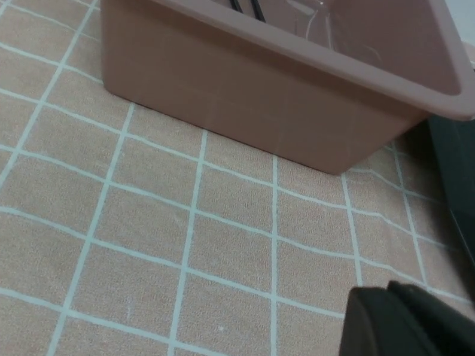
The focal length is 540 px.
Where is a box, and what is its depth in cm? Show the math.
Pixel: (246, 90)
Opposite edges: (101, 72), (474, 72)
Apparent size = 474 - 101 = 373 px
True size ≈ 20.9 cm
Depth = focal length × true size / apparent size = 540 × 20.9 / 373 = 30.3 cm
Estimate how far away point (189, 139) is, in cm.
31.9
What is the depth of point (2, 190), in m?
0.250
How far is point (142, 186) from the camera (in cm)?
28.2
